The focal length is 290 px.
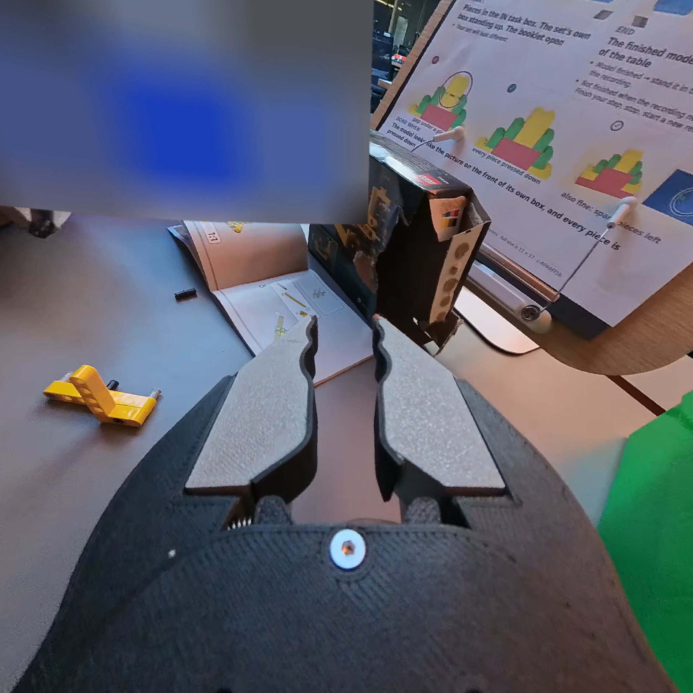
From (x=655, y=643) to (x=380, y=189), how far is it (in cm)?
25.5

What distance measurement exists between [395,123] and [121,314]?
1.014 ft

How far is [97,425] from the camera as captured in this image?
162 mm

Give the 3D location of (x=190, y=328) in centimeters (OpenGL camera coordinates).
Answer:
(-11.7, 1.3, -22.2)

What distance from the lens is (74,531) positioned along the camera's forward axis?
0.430 ft

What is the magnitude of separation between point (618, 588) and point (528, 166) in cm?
27.5

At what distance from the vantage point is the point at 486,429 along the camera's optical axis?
7.7 centimetres

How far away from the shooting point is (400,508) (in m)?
0.168

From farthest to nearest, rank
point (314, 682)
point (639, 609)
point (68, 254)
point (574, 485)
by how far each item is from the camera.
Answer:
point (68, 254), point (574, 485), point (639, 609), point (314, 682)

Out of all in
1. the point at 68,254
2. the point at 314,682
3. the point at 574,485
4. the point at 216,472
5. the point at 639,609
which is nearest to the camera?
the point at 314,682

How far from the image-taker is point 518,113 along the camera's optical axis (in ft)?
0.776

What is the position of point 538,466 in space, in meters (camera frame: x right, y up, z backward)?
(0.044, -0.028, -0.068)

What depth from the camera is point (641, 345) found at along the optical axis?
0.191m

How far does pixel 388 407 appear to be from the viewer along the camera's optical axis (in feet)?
0.273

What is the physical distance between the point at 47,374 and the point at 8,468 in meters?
0.056

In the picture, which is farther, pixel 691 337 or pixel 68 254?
pixel 68 254

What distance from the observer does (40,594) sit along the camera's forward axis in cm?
11.6

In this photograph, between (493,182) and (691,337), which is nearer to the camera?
(691,337)

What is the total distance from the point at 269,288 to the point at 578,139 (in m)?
0.262

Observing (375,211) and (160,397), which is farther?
(375,211)

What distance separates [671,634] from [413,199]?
0.220m

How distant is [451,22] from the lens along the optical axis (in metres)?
0.269

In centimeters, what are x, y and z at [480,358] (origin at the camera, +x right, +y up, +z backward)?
(12.7, -1.1, -27.7)
